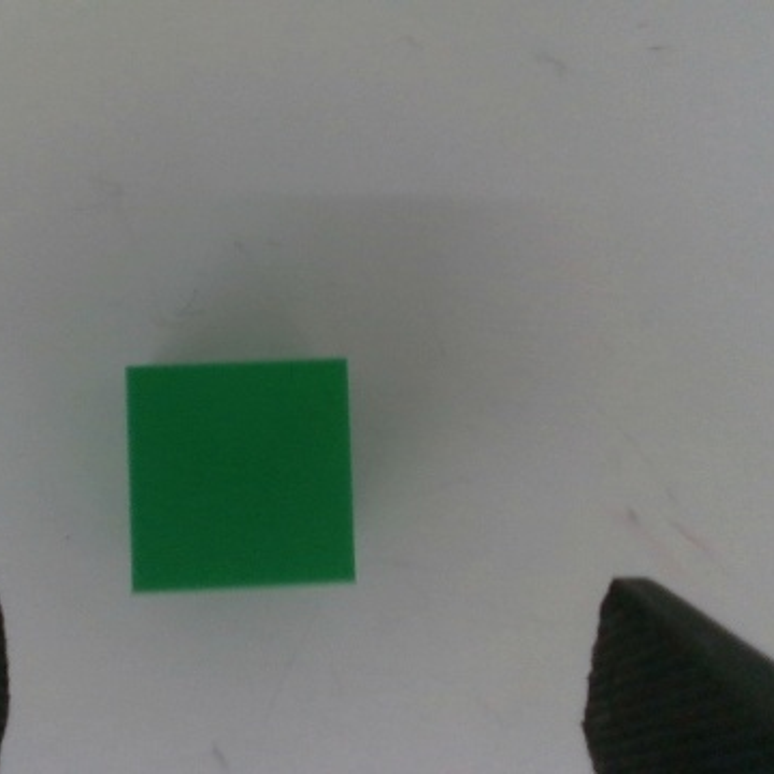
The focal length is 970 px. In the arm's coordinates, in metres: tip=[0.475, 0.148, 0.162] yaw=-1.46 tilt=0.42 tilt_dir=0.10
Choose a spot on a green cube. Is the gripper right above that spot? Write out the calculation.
Green cube: pixel (237, 422)
Going straight down, the gripper lands at: (271, 554)
Error right in the picture ≈ -0.008 m
Error up in the picture ≈ 0.030 m
Picture right, in the arm's axes = (cos(yaw), sin(yaw)) = (cos(-1.46), sin(-1.46)) = (0.111, -0.994)
Picture up, in the arm's axes = (-sin(yaw), cos(yaw)) = (0.994, 0.111)
Move = error right · picture right + error up · picture up = -0.008 · (0.111, -0.994) + 0.030 · (0.994, 0.111) = (0.029, 0.011) m
Goal = tip + move = (0.475, 0.148) + (0.029, 0.011) = (0.504, 0.159) m
Length of the move = √(0.029² + 0.011²) = 0.031 m
Lined up (within 0.02 m)? 0.031 ≥ 0.02, so no
